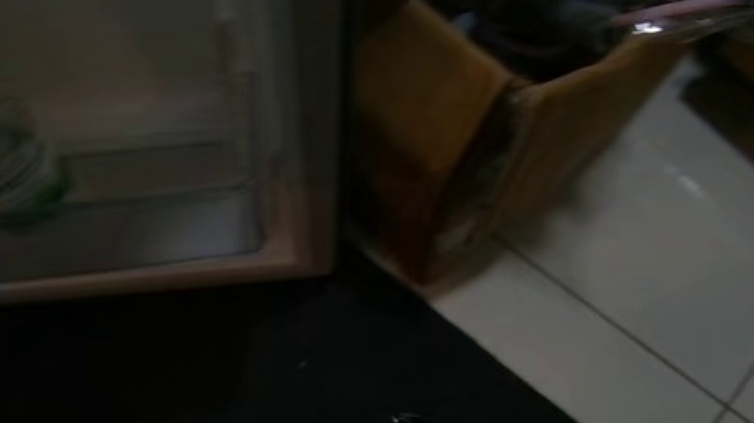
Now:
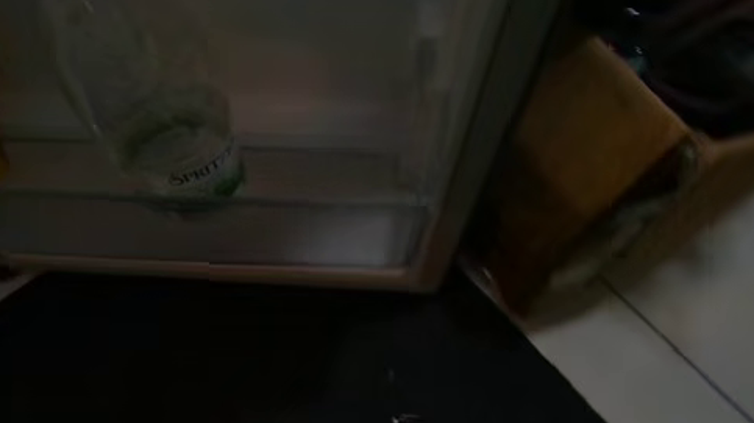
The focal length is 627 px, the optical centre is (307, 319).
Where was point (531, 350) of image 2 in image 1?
[435, 316]
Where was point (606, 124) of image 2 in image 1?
[438, 82]
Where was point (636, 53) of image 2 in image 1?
[463, 10]
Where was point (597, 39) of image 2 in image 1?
[416, 0]
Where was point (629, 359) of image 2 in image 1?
[531, 310]
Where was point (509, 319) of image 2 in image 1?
[410, 288]
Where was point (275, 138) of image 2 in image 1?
[113, 141]
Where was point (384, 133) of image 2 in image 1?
[219, 120]
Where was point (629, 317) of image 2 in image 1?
[526, 270]
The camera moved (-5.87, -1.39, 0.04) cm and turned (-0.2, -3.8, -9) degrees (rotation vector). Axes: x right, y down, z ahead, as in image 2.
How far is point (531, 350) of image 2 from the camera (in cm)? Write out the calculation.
In image 1: (435, 316)
Lens distortion: small
With the camera's turn undone = (435, 316) rotated by (0.2, 3.8, 9) degrees = (478, 337)
Shift in x = 478 - 531 = -53 px
Pixels from centre = 478 - 307 = 171 px
Depth = (focal length * move right - pixels from centre * move ahead) / shift = (627 * (-5.87) - 171 * 0.04) / (-53) = (-3680.49 - 6.84) / (-53) = -3687.33 / (-53) = 69.6 cm
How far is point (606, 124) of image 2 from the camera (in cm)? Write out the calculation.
In image 1: (438, 82)
Lens distortion: small
With the camera's turn undone = (438, 82) rotated by (0.2, 3.8, 9) degrees = (519, 102)
Shift in x = 519 - 606 = -87 px
Pixels from centre = 519 - 307 = 212 px
Depth = (focal length * move right - pixels from centre * move ahead) / shift = (627 * (-5.87) - 212 * 0.04) / (-87) = (-3680.49 - 8.48) / (-87) = -3688.97 / (-87) = 42.4 cm
